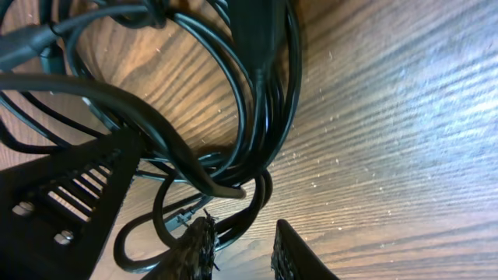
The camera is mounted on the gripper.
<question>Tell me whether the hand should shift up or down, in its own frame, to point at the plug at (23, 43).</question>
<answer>up</answer>
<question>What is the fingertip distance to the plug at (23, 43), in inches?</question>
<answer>5.0 in</answer>
